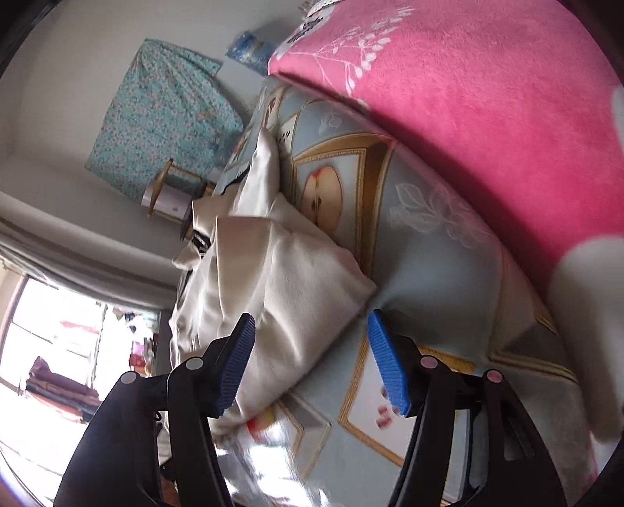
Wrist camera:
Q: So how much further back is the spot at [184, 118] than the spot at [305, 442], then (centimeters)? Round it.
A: 133 cm
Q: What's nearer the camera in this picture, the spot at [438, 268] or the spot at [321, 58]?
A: the spot at [438, 268]
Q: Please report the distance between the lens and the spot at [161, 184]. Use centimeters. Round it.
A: 143 cm
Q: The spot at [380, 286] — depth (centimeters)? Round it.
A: 12 cm
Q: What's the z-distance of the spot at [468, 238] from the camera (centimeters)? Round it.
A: 9 cm
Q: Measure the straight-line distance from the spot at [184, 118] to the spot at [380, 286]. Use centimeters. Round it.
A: 202 cm
